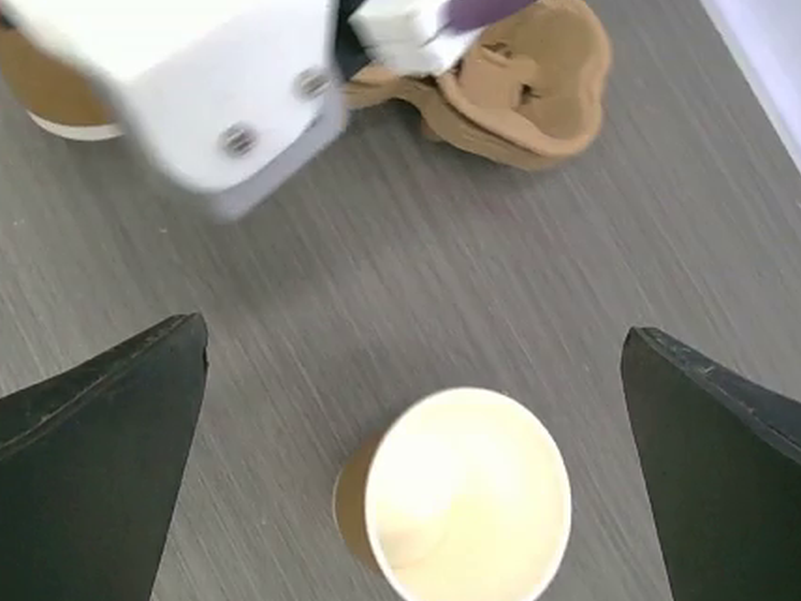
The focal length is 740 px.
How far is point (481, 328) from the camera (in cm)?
41.3
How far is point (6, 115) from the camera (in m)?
0.344
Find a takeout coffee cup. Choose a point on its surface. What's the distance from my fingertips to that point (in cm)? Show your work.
Where the fingertips would meet: at (410, 342), depth: about 14.9 cm
Takeout coffee cup: at (451, 502), depth: about 36.6 cm
Forward = object depth - fingertip depth = 36.6 - 14.9 = 21.7 cm
Right of the fingertips: about 1.7 cm
Down from the fingertips: about 10.7 cm
Distance = sqrt(forward^2 + right^2 + down^2) = sqrt(21.7^2 + 1.7^2 + 10.7^2) = 24.3 cm
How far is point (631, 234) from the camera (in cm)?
47.6
